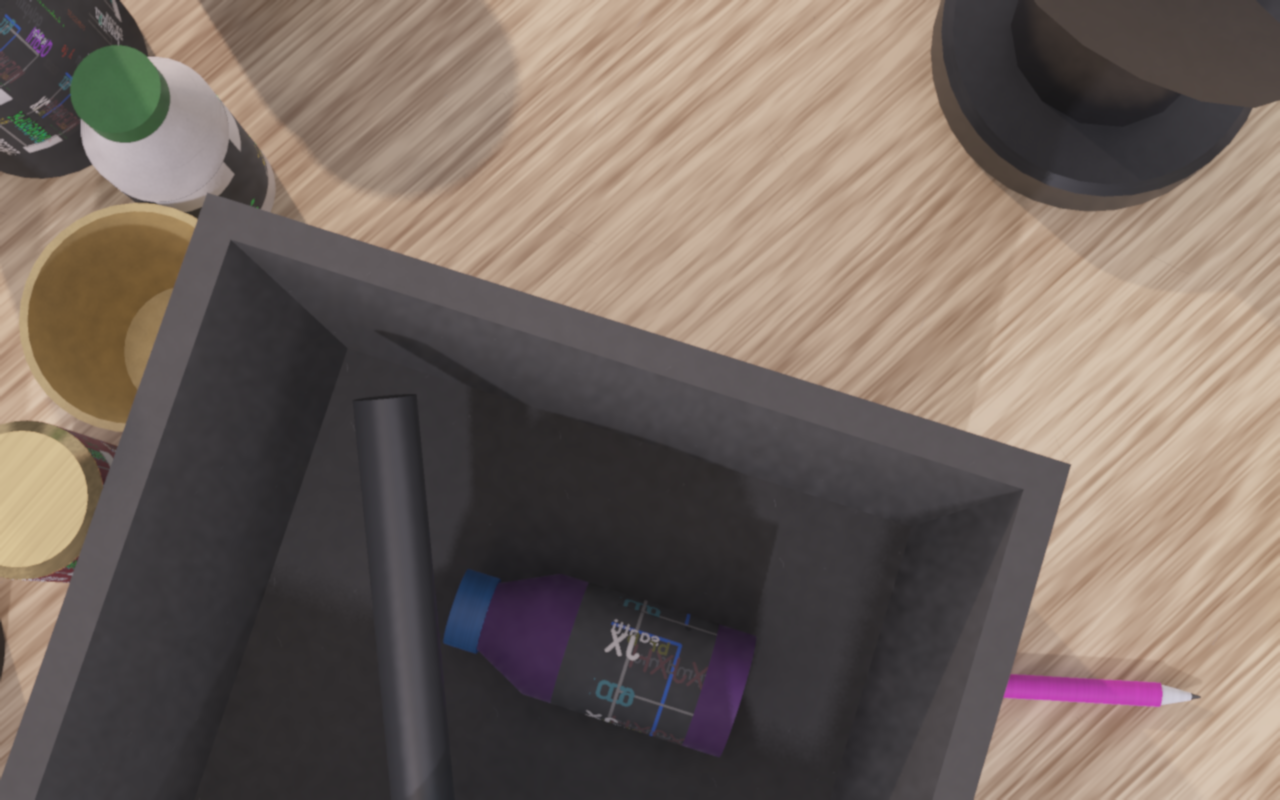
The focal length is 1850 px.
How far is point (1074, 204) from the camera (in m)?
0.747
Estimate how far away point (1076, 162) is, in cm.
72.6
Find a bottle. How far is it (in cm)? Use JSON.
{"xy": [607, 655], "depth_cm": 68.8}
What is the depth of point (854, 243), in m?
0.758
